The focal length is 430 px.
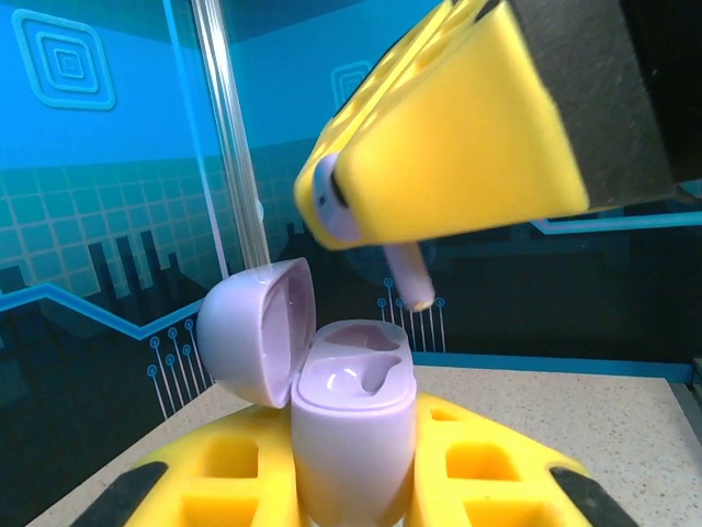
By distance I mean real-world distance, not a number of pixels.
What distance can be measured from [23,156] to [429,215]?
24.26 inches

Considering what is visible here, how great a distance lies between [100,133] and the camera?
1.974 ft

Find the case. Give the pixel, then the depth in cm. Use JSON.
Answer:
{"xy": [351, 429], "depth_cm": 5.9}

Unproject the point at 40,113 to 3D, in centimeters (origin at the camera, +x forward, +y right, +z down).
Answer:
(53.1, -39.1, -18.7)

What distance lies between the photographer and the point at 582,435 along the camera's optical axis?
1.618ft

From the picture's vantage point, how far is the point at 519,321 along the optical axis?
0.704 m

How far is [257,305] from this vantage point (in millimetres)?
67

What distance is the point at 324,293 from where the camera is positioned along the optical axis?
85.0 cm

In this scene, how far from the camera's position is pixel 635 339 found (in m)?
0.638

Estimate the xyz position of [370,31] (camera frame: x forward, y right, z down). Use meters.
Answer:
(0.679, 0.031, -0.370)

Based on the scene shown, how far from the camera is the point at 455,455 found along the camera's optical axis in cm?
6.8

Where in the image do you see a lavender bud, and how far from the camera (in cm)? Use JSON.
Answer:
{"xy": [330, 202], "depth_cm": 7.1}

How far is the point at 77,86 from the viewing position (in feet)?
1.884

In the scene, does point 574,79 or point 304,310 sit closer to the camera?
point 574,79

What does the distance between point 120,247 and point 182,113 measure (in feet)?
0.879

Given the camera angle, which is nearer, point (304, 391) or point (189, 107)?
point (304, 391)

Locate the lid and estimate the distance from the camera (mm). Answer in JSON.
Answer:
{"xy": [255, 331], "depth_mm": 64}

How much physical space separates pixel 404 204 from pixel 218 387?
2.517 ft

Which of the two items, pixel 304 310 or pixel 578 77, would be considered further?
pixel 304 310

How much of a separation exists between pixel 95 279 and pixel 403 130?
2.084 ft
